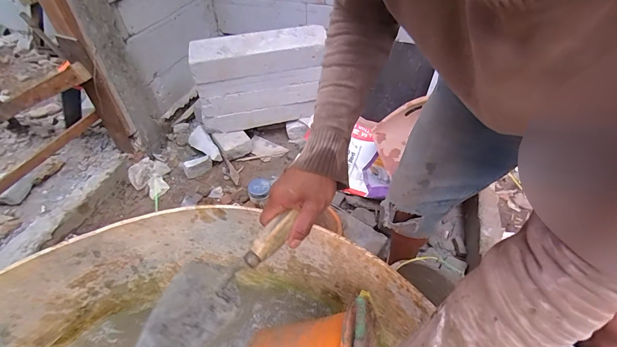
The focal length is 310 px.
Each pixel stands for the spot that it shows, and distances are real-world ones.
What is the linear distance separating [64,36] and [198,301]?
102.1 centimetres

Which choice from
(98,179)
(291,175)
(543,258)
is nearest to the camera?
(543,258)

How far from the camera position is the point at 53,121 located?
1520 millimetres

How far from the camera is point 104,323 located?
0.79 meters

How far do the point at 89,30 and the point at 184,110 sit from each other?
1.888 ft

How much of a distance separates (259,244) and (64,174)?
53.92 inches

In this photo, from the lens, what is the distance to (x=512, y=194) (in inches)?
60.29

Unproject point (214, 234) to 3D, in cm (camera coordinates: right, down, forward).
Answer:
(-21.2, 13.8, 70.7)

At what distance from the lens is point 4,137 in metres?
1.43

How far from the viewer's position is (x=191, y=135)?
56.09 inches

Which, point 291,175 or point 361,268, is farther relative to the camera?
point 361,268

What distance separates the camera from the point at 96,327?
2.545 feet

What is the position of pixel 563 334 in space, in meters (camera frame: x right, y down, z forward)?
(0.219, 0.139, 0.270)

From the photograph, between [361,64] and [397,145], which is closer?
[361,64]

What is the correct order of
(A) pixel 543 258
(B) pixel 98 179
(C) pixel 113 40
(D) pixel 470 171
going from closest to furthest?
(A) pixel 543 258
(D) pixel 470 171
(C) pixel 113 40
(B) pixel 98 179

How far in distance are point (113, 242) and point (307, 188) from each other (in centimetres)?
49.1

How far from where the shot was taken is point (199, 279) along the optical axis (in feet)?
1.26

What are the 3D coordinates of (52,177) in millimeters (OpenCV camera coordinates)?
(-1067, 17, 1311)

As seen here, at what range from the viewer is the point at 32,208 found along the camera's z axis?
121.0cm

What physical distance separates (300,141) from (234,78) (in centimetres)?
42.4

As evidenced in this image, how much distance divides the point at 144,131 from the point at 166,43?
390mm

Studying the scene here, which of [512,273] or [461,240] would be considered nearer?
[512,273]

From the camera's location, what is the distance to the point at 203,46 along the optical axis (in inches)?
49.10
